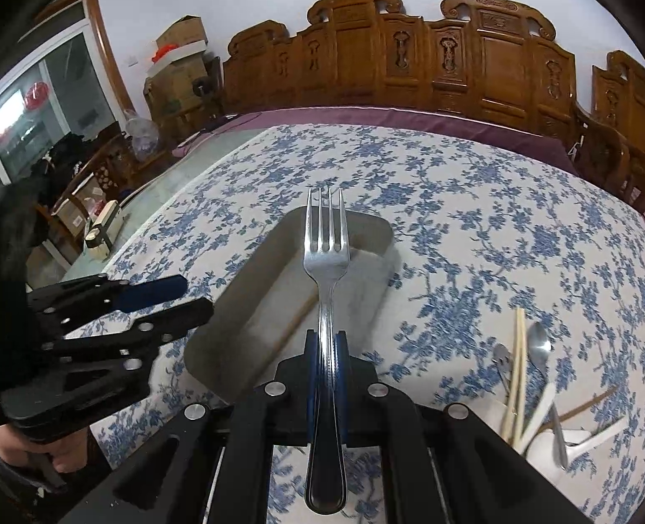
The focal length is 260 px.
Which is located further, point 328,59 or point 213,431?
point 328,59

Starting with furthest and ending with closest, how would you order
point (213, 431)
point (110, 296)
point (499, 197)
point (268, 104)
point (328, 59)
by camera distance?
point (268, 104), point (328, 59), point (499, 197), point (110, 296), point (213, 431)

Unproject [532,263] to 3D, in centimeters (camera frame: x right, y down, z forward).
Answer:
(24.9, -0.2, 23.1)

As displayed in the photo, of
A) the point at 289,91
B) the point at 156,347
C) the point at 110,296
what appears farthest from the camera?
the point at 289,91

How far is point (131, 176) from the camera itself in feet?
4.281

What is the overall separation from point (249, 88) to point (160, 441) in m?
1.891

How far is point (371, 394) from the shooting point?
0.244 feet

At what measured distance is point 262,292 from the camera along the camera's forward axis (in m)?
0.272

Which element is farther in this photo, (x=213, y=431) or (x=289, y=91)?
(x=289, y=91)

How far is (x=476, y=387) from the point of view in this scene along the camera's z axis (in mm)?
168

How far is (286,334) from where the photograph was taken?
0.783 ft

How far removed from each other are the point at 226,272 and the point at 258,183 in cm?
21.8

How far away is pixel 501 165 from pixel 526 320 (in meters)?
0.332

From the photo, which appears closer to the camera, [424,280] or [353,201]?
[424,280]

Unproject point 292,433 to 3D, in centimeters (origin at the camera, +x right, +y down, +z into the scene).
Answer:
(-0.9, 5.0, 6.3)

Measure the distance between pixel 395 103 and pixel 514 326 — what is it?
1.166 metres

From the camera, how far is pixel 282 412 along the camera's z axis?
0.230 feet

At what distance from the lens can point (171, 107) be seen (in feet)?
4.469

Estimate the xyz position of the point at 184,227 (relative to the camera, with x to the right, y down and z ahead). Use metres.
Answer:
(-0.253, -0.066, 0.423)

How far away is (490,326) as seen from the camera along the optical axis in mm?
200

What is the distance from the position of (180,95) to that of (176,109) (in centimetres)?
11.0

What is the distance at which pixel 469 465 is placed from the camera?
4.1 centimetres

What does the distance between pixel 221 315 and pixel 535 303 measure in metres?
0.318
